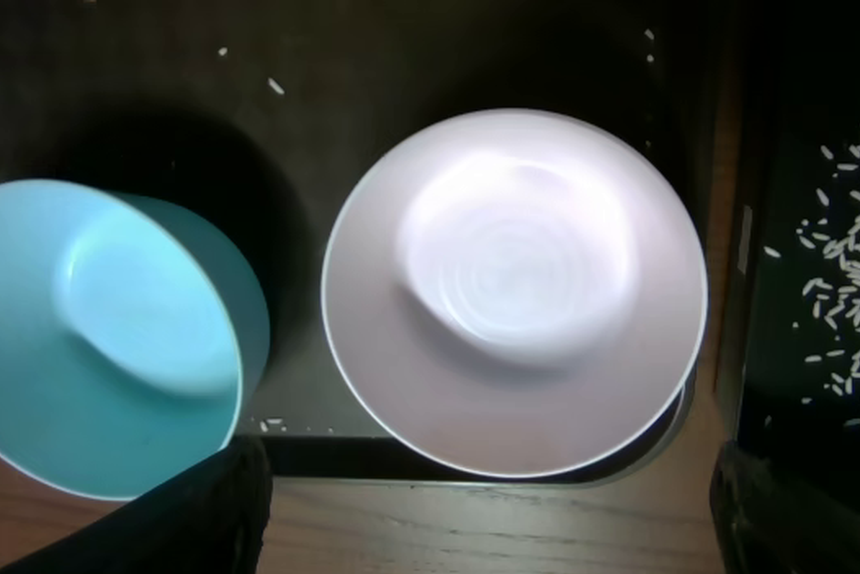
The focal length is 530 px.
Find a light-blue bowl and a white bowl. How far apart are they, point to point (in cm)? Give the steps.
Light-blue bowl: at (120, 329), depth ≈ 22.9 cm
White bowl: at (515, 275), depth ≈ 20.8 cm
Difference across the image ≈ 17.3 cm
Depth difference = 22.9 − 20.8 = 2.1 cm
Total distance = √(difference across the image² + depth difference²) = √(17.3² + 2.1²) = 17.4 cm
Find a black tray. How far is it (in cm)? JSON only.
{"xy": [851, 54], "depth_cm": 17.8}
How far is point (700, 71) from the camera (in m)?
0.183
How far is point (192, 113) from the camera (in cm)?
20.3
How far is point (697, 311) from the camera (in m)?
0.160
